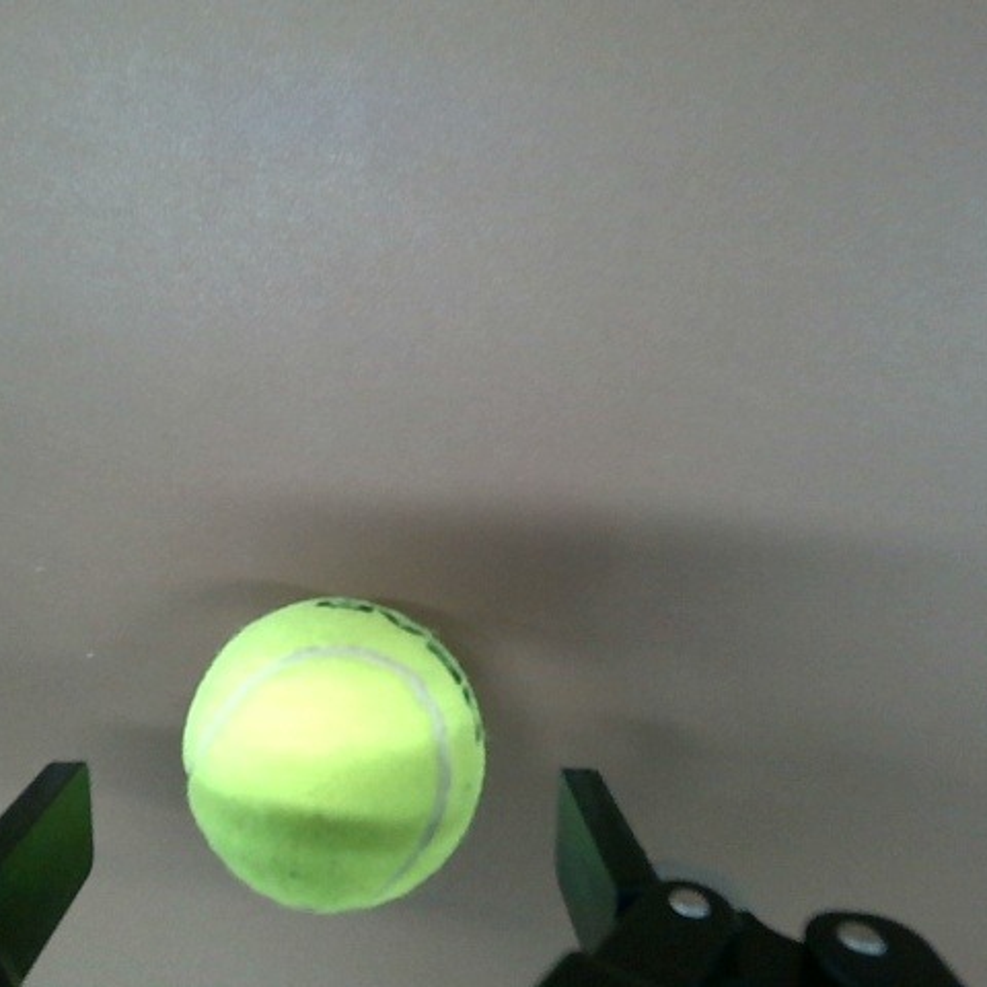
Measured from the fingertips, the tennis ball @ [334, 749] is 0.4 inches away.
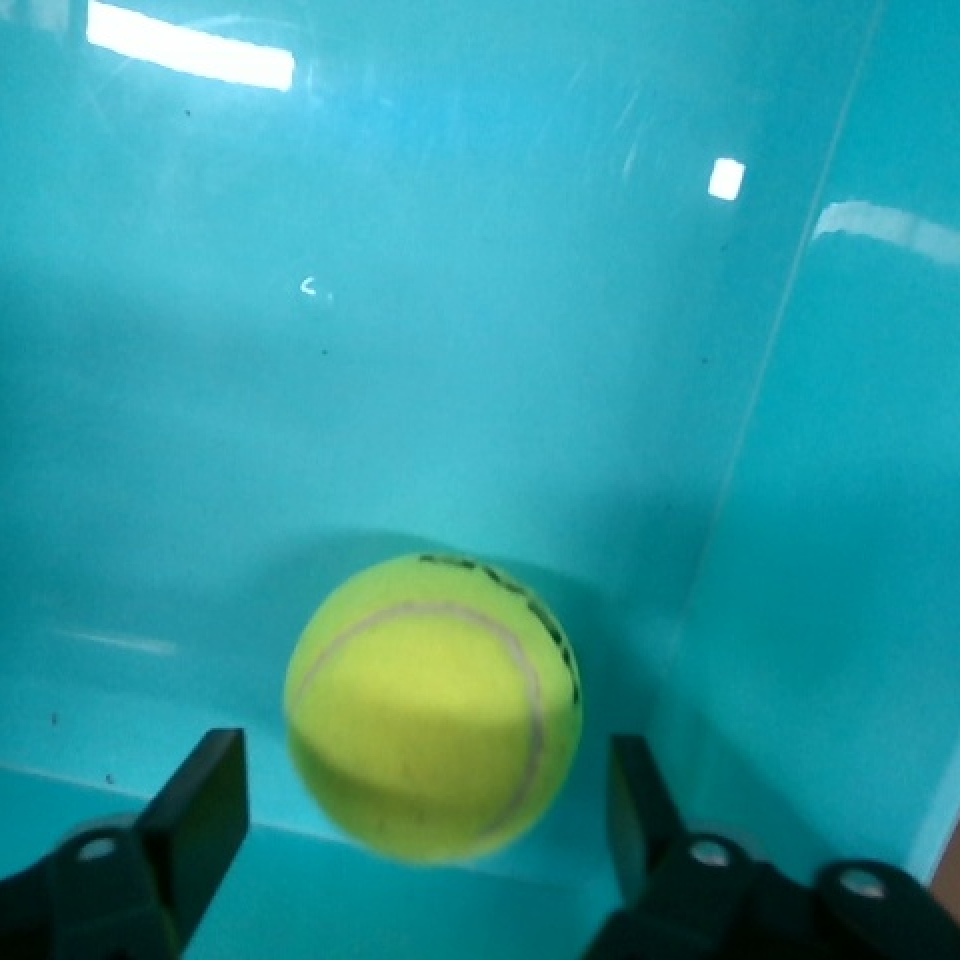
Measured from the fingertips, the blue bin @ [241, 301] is 4.5 inches away.
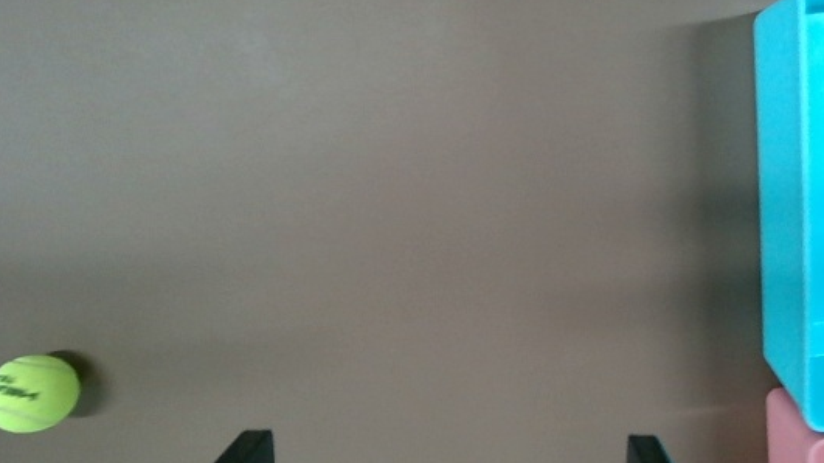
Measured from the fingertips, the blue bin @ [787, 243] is 14.0 inches away.
